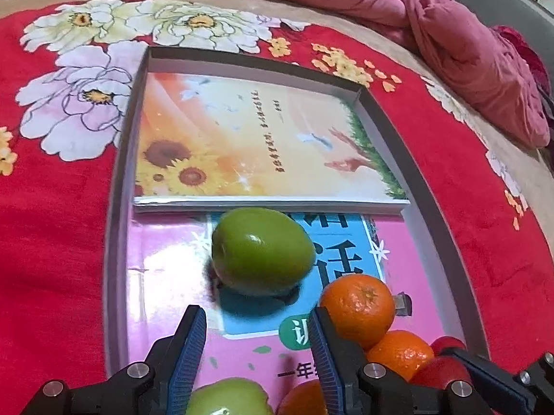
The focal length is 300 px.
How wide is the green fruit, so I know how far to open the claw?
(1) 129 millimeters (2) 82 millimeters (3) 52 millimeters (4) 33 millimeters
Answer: 3
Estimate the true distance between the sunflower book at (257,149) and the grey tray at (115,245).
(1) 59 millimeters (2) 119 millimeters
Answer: 2
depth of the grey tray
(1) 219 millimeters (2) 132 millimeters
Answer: 2
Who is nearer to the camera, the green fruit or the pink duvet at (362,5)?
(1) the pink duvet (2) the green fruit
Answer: 2
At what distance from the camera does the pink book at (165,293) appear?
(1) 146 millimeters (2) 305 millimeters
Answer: 1
